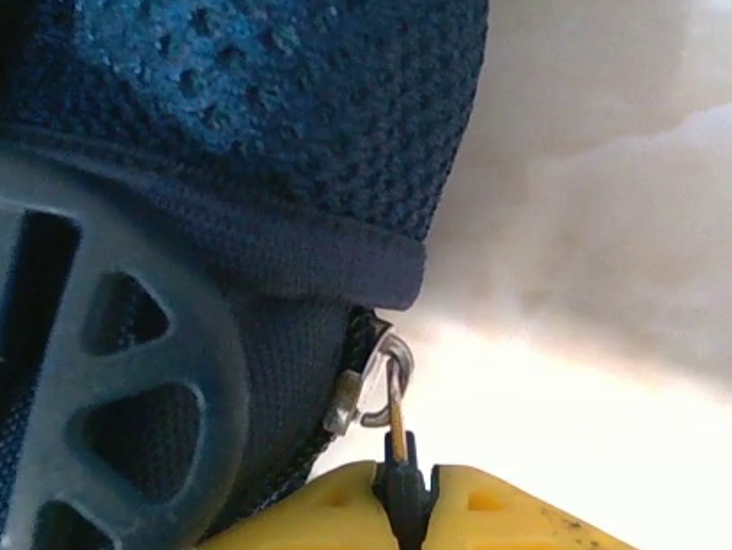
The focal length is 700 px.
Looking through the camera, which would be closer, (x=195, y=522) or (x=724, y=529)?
(x=195, y=522)

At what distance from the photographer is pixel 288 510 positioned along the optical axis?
79 mm

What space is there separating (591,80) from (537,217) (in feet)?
0.085

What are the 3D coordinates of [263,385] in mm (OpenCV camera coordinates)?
(-11, 12, 78)

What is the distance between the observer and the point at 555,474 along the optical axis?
0.128 meters

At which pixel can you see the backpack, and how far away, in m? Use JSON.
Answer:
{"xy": [201, 22], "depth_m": 0.069}

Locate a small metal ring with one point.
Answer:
(378,368)

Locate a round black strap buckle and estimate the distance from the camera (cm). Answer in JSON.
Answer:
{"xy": [23, 377], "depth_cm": 6.7}

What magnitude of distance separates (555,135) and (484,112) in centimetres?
1.5

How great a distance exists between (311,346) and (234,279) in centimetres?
1.5

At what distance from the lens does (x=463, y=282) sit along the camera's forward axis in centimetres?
13.4

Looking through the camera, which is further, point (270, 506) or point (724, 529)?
point (724, 529)

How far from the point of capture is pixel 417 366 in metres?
0.141

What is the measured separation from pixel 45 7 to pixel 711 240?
0.101 metres

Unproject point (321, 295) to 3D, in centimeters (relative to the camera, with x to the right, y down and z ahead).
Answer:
(-0.5, 0.2, 8.0)

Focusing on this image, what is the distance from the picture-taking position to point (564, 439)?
127mm

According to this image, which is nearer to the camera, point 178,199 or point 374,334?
point 178,199

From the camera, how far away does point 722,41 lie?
0.108 m

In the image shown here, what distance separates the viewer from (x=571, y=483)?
0.415 feet

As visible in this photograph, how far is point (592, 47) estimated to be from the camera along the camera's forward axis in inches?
4.67
